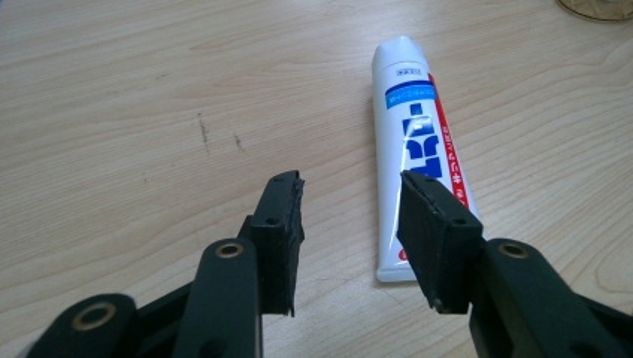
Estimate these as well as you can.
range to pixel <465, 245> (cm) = 7.4
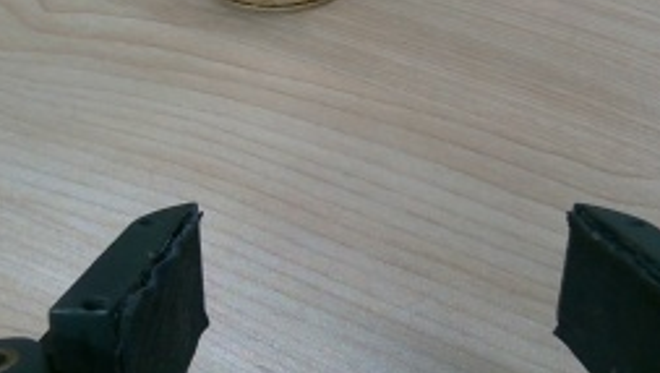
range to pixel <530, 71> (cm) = 19.1
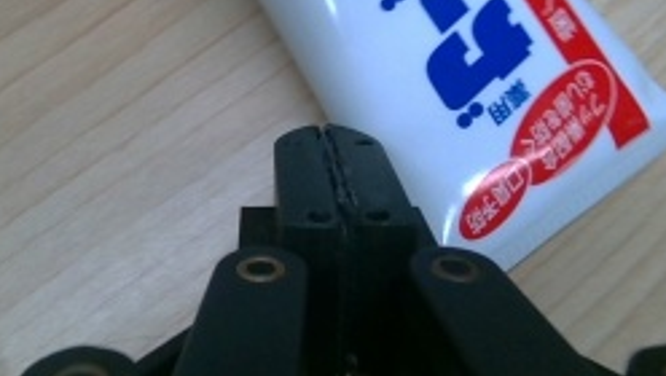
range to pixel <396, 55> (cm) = 10.5
